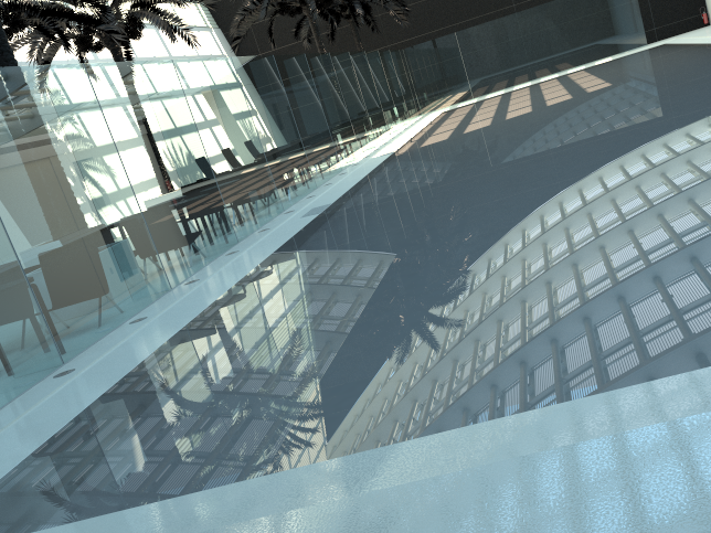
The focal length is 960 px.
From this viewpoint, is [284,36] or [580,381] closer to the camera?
[580,381]

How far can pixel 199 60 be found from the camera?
49.4ft

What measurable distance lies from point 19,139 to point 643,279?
6.20m

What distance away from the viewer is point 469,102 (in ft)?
128

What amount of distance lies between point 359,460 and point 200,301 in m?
6.26

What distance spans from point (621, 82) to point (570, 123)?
22.9 feet

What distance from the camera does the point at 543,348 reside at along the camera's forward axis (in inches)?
197

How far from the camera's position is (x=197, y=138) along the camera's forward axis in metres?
14.0

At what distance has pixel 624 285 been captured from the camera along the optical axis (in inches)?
225

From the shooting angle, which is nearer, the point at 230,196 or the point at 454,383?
the point at 454,383

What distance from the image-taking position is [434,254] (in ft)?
28.6

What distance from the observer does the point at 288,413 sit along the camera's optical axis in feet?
17.5

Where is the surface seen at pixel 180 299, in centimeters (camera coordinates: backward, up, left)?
(-1075, -38, 190)

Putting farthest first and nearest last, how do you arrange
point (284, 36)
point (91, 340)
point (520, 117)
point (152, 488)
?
point (284, 36) → point (520, 117) → point (91, 340) → point (152, 488)

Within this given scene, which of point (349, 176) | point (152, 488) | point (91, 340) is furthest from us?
point (349, 176)

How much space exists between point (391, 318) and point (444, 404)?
2.19 meters

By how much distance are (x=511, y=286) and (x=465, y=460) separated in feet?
9.58

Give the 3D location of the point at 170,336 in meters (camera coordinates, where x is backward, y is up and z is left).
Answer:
(-8.88, -0.64, 1.67)

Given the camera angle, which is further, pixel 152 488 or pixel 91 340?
pixel 91 340

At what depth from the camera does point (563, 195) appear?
9.64 metres

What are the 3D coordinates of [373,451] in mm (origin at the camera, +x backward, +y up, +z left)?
(-4301, -838, -81)

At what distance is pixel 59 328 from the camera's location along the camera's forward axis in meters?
9.00

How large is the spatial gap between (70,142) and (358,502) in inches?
298
